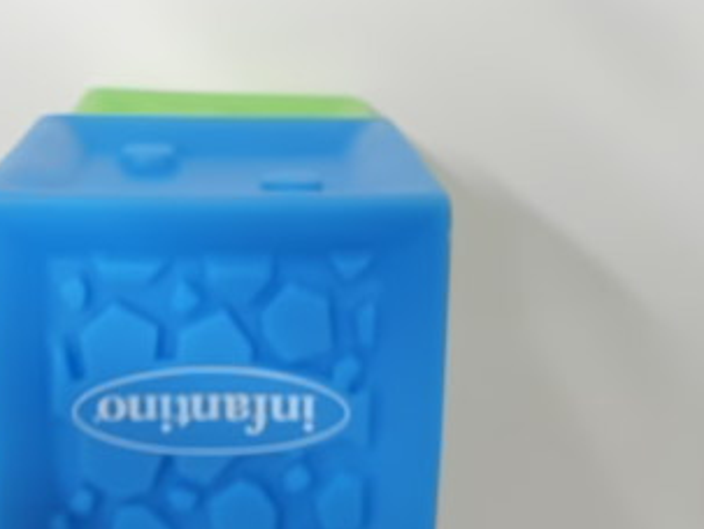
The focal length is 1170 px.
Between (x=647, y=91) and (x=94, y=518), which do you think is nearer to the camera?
(x=94, y=518)

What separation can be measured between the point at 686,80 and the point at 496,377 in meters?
0.069

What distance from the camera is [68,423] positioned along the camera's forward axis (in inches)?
5.24

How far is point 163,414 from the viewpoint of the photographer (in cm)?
13.4

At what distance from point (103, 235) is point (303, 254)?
0.072 ft

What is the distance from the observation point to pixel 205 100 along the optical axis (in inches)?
8.62

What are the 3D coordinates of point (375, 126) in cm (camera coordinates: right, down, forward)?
(0.4, -2.4, 20.6)

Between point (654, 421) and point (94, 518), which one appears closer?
point (94, 518)

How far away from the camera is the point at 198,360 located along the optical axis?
0.435 ft

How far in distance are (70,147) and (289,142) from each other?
3.6 centimetres

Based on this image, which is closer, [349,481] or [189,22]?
[349,481]

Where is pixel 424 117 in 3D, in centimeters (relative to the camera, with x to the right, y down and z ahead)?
(1.4, -2.9, 23.0)

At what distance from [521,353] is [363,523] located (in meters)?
0.111

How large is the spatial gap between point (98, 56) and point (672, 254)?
0.120 metres

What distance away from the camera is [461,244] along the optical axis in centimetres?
23.8

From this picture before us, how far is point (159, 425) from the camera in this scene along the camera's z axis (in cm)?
13.4

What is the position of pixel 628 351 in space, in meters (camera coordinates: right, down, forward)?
(0.056, 0.018, 0.248)

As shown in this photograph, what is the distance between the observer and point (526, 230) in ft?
0.782

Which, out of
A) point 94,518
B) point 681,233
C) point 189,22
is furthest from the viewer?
point 681,233

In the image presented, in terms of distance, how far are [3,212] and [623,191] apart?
0.480 feet

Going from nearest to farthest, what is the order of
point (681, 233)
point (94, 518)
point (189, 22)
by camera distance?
point (94, 518)
point (189, 22)
point (681, 233)

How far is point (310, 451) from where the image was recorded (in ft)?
0.450

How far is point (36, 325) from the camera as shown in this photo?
0.129m
